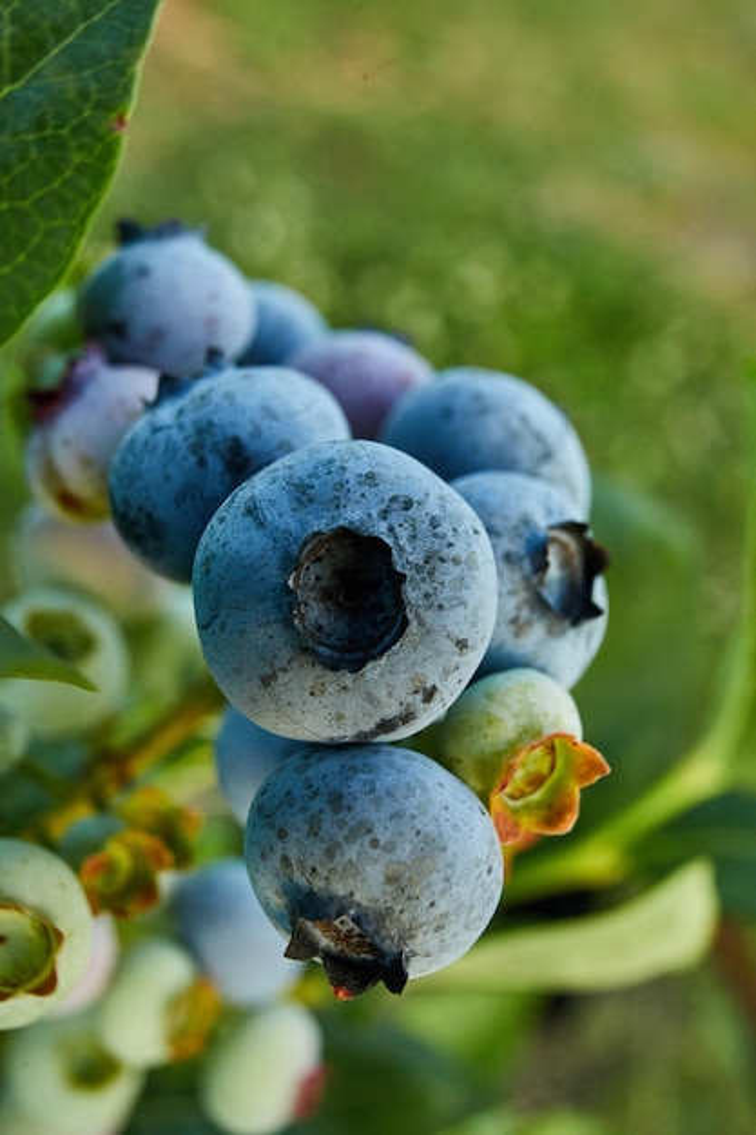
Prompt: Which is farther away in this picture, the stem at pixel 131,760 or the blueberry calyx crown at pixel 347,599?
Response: The stem is the more distant one.

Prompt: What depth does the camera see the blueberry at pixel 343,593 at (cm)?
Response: Maybe 10.5 cm.

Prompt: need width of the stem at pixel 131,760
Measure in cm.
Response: Around 0.2 cm across.

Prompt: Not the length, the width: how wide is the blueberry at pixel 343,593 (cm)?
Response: Around 1.6 cm, I'd say.

